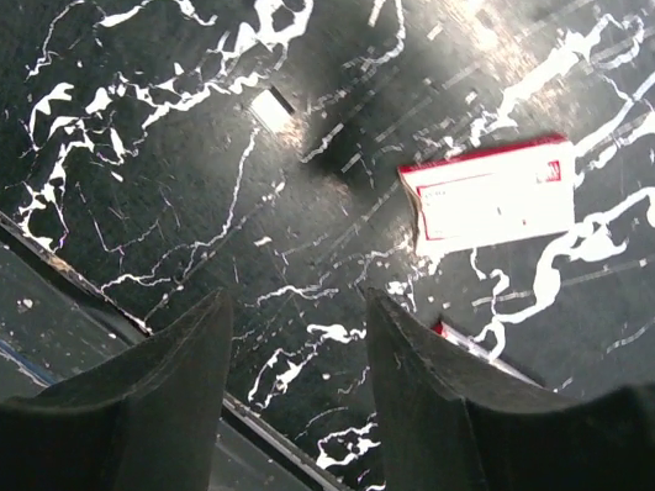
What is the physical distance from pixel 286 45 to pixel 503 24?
0.282 ft

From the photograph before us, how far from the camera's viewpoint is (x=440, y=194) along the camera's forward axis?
0.682 ft

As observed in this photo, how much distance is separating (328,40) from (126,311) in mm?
179

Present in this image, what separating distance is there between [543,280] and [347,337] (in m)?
0.100

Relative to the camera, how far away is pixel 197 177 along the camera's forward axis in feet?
0.744

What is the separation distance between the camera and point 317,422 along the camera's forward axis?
0.286m

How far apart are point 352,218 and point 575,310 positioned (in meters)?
0.117

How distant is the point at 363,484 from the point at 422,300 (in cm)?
13.8

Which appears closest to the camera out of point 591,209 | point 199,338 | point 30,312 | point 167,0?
point 199,338

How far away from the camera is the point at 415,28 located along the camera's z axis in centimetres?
19.2

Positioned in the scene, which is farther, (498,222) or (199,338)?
(498,222)

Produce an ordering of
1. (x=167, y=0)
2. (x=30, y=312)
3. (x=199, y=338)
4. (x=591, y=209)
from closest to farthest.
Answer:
(x=199, y=338) → (x=167, y=0) → (x=591, y=209) → (x=30, y=312)

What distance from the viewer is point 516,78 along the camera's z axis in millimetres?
196

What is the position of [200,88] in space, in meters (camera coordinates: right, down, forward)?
(-0.056, -0.069, 0.208)

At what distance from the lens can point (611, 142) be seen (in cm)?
20.4

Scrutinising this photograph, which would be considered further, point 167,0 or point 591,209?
point 591,209

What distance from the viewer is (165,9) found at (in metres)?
0.196

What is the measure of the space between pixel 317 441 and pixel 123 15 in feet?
0.814

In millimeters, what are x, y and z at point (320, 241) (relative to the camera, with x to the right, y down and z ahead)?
(-4, -2, 235)

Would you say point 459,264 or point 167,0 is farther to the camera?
point 459,264

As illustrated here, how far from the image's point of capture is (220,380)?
0.127 meters

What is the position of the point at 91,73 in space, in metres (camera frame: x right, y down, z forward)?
(-0.106, -0.077, 0.210)

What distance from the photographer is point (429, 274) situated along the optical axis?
238mm
